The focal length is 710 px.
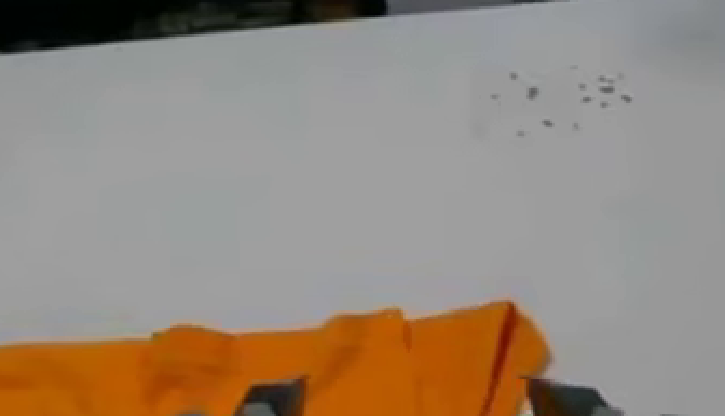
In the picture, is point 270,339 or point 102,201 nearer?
point 270,339

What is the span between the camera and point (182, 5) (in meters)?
2.111

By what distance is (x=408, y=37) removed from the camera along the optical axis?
0.649 m

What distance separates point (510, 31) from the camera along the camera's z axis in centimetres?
62.6

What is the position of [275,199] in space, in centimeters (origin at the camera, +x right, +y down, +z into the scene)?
(-6.2, -0.6, 50.5)

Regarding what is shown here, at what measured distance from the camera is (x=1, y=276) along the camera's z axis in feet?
1.626

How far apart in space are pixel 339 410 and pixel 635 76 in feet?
1.154

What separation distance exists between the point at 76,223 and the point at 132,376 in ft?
0.559

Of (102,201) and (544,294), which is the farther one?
(102,201)

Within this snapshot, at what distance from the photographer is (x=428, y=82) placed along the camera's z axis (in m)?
0.585

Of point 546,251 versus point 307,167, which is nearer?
point 546,251

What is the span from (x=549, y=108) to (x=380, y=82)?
146 millimetres

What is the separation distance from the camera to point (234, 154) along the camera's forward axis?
0.558m

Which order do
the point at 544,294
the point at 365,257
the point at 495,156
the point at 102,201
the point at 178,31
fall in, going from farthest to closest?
1. the point at 178,31
2. the point at 102,201
3. the point at 495,156
4. the point at 365,257
5. the point at 544,294

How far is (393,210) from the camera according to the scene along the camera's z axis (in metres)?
0.471

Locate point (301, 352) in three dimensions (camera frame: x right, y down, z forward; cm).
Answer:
(-3.4, 8.1, 39.3)

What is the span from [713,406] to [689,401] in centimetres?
1.1

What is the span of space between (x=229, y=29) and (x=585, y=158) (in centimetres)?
174.0

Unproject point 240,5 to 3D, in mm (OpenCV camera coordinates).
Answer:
(-354, -590, 2088)

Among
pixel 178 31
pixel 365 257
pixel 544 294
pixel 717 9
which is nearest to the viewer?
pixel 544 294

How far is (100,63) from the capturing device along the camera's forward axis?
2.376ft

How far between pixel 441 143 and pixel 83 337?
274mm

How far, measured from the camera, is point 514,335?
0.369 meters
